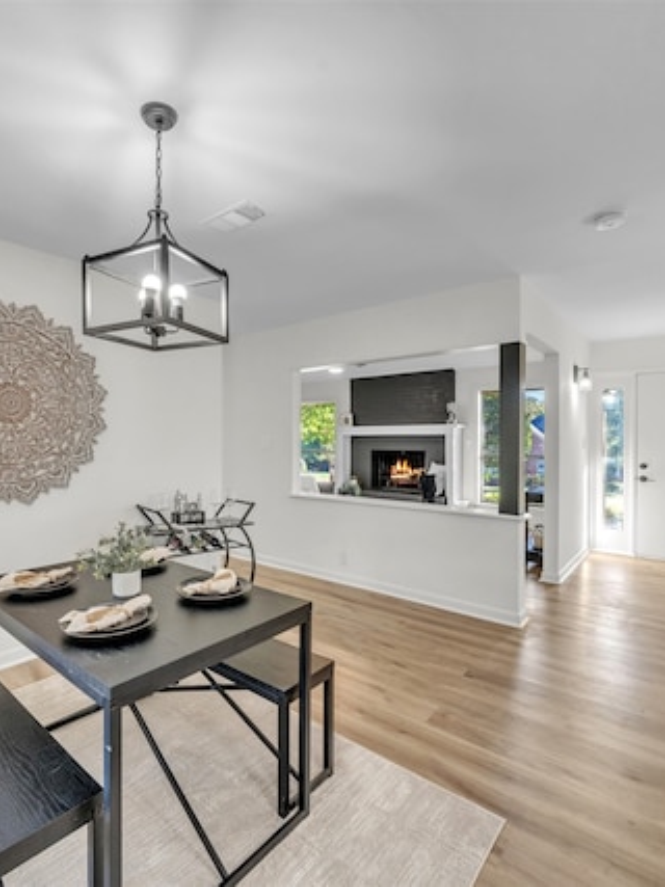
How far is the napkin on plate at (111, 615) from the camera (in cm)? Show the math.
Opposite edges: (61, 628), (151, 606)
Actual size: about 28.6 cm
Size in pixels = sqrt((151 - 61)^2 + (628 - 606)^2) = 93 px
Focal length: about 490 px
Depth = focal length * actual size / size in pixels = 490 * 28.6 / 93 = 150.7 cm
